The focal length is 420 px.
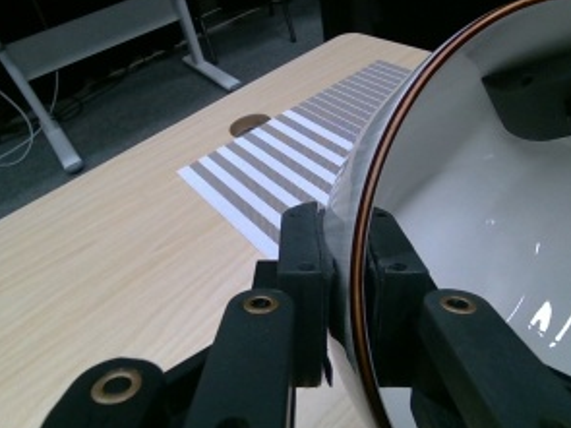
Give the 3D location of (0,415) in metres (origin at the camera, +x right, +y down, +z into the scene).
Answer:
(-0.188, 0.133, 0.279)

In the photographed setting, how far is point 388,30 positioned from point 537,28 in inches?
59.76

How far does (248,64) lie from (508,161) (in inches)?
84.48

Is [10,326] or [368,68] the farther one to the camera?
[368,68]

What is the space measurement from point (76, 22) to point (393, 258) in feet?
6.72

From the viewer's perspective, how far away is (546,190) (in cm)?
13.5

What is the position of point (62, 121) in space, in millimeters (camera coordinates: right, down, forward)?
(-1051, -439, 2013)

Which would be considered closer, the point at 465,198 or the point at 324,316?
the point at 324,316

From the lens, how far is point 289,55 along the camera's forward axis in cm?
213.9

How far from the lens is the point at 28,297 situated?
1.153 ft

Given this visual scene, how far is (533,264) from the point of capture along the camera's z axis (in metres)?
0.15

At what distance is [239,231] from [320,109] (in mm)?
197

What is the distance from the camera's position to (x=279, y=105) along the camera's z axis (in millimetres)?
506

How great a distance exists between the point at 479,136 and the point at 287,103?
404 mm

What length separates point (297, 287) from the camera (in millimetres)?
76

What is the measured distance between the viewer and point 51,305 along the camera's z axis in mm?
341

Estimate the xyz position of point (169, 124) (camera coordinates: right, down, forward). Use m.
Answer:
(-0.497, -0.382, 1.821)

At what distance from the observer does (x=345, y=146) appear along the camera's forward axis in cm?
42.4

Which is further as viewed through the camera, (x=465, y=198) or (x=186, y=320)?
(x=186, y=320)

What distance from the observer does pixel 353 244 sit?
0.07m

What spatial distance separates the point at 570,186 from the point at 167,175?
0.38m

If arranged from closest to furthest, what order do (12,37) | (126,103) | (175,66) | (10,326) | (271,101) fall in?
(10,326) < (271,101) < (12,37) < (126,103) < (175,66)

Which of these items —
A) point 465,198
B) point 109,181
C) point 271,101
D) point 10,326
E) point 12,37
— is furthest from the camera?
point 12,37
